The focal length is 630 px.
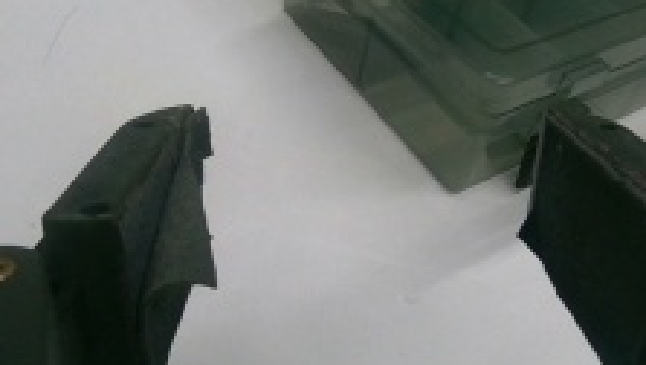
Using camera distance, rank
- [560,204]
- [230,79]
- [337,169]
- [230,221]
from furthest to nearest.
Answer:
[230,79], [337,169], [230,221], [560,204]

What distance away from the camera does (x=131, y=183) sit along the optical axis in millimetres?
84

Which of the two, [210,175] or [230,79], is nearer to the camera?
[210,175]

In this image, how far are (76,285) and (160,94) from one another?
0.17m

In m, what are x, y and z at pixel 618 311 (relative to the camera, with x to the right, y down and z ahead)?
(0.041, 0.018, 0.085)

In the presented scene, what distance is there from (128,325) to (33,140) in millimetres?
162

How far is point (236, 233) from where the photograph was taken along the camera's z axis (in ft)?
0.68

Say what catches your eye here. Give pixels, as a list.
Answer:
- box [531, 7]

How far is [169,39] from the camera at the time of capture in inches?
10.44

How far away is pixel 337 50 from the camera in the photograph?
0.26 meters

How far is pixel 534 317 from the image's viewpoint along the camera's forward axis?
20.2 centimetres

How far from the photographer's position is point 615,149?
0.301 ft

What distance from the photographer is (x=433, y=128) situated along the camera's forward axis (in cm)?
22.7

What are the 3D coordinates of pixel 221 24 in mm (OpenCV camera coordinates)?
(-44, -69, 277)

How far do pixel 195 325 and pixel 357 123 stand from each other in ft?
0.35

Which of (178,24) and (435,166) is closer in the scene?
(435,166)

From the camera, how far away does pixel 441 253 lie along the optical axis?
0.21 meters
